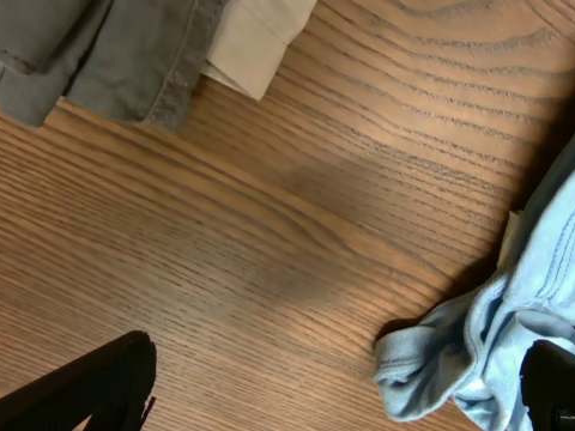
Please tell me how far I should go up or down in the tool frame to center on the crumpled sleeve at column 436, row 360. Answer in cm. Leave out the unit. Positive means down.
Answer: 8.5
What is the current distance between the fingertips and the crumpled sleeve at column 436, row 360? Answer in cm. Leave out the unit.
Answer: 12.6
